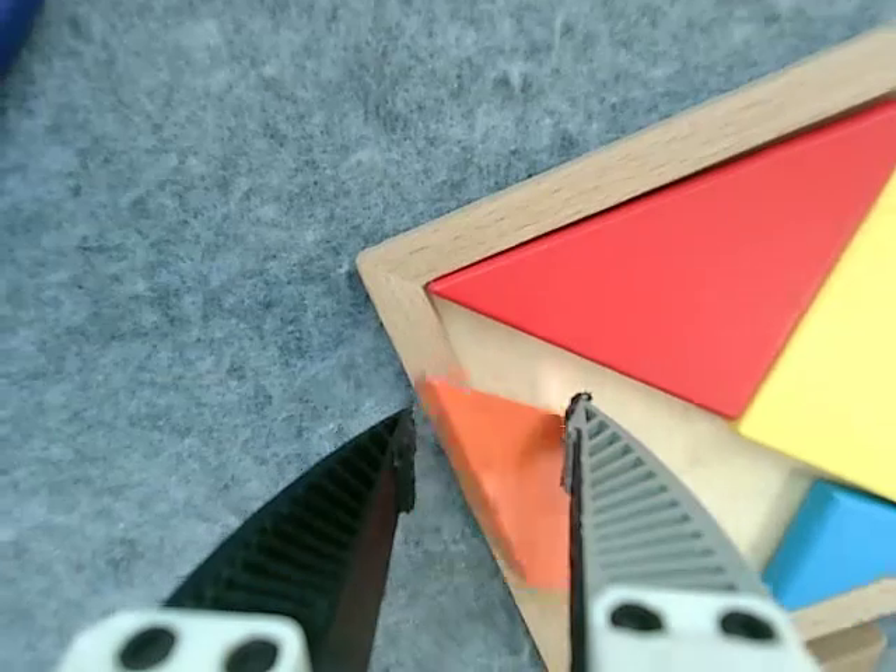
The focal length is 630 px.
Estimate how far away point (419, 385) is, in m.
0.127
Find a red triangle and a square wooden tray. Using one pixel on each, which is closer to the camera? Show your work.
Red triangle: pixel (679, 287), depth ≈ 12.0 cm
Square wooden tray: pixel (751, 486), depth ≈ 14.1 cm
Comparison: 12.0 < 14.1
Closer to the camera: red triangle
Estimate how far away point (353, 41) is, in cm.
11.6
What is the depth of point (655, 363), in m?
0.124
